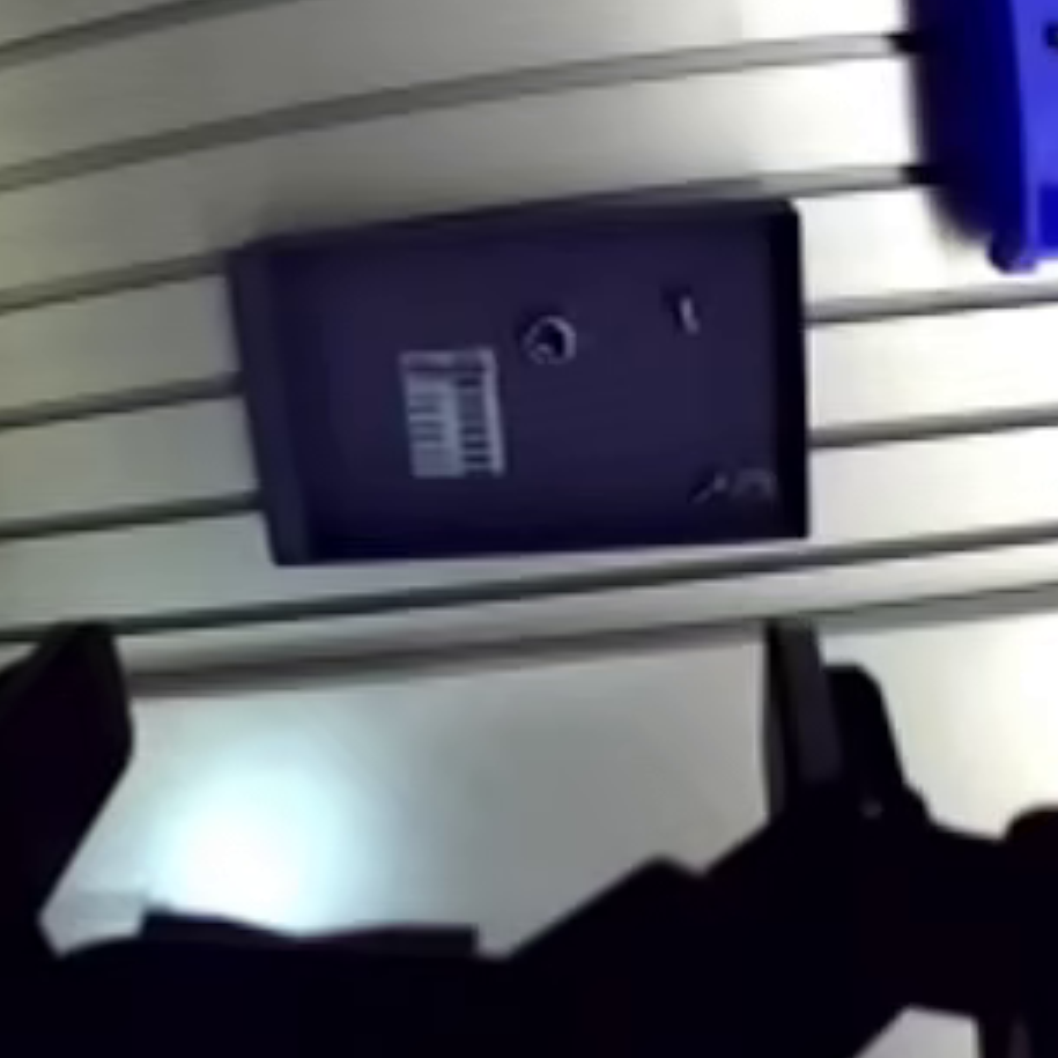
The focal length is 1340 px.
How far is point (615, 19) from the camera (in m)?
0.463
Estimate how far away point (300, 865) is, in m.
0.579
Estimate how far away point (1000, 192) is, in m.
0.439
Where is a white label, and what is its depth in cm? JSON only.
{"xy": [449, 376], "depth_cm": 50.4}
